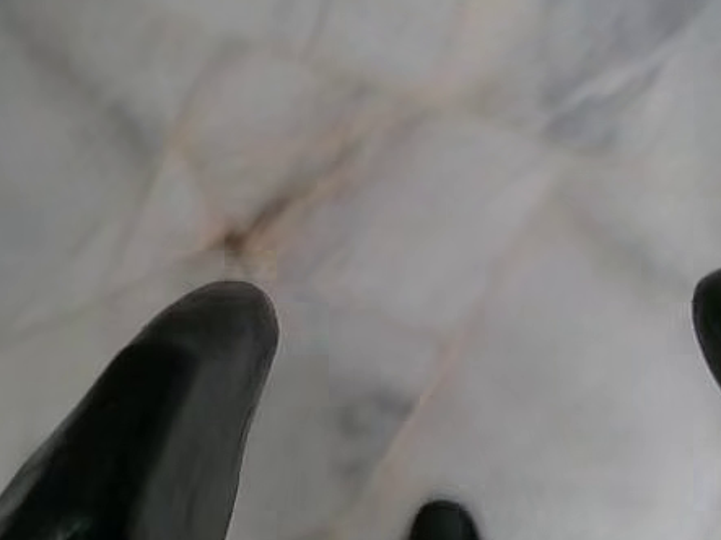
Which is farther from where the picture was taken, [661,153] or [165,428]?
[661,153]

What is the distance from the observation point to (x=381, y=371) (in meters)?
0.665

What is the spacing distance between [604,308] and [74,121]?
674 mm

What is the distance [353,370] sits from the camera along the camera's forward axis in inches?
26.42

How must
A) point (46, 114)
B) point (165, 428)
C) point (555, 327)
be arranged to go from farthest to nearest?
point (46, 114) > point (555, 327) > point (165, 428)

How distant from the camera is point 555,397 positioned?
0.629 m

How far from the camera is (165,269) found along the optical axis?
0.754m

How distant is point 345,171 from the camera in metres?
0.706

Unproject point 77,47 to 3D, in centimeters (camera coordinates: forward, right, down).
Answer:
(85.1, -36.1, -28.4)

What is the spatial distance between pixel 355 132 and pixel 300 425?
31.5 cm

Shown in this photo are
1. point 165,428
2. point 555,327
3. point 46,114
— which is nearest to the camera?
point 165,428

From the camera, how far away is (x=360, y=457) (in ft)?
2.161

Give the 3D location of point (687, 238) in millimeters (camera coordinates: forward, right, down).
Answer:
(628, 319, -31)

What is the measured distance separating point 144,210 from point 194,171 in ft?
0.258

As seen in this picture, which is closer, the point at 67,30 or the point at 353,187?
the point at 353,187

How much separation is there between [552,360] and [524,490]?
0.127 metres

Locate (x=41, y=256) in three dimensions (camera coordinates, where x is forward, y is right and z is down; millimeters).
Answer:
(831, -397, -17)

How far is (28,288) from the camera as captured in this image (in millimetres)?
830

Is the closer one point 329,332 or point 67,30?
point 329,332

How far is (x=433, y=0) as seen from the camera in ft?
2.392

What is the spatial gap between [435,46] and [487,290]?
10.82 inches

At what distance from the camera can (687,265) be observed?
624mm

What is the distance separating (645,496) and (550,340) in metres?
0.166
